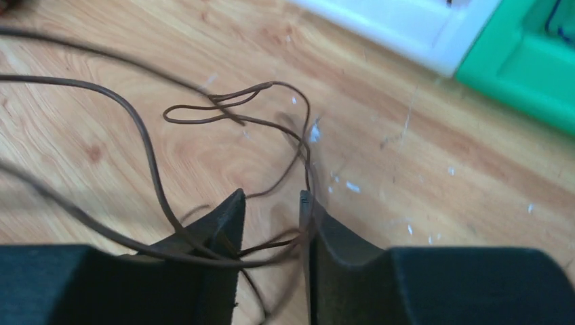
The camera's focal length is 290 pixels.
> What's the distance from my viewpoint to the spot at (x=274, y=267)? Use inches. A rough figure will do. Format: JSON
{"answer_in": 7}
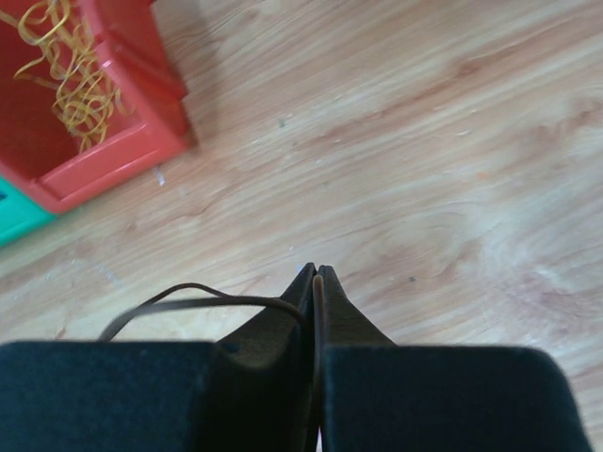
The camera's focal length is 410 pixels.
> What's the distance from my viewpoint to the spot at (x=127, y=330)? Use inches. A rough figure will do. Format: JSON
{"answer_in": 12}
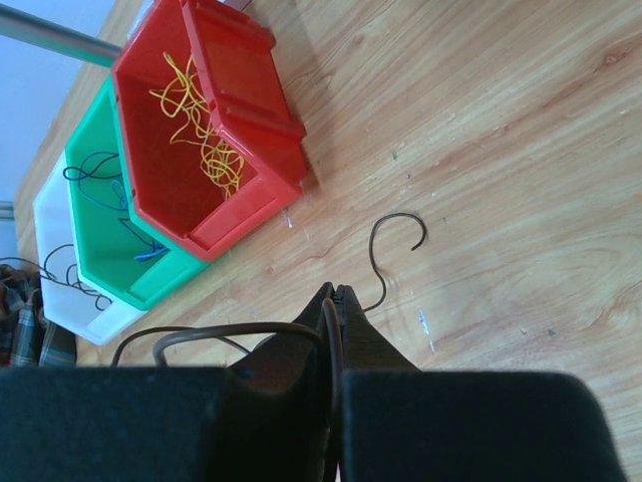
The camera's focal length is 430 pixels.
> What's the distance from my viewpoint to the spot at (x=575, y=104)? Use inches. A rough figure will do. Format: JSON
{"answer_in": 8}
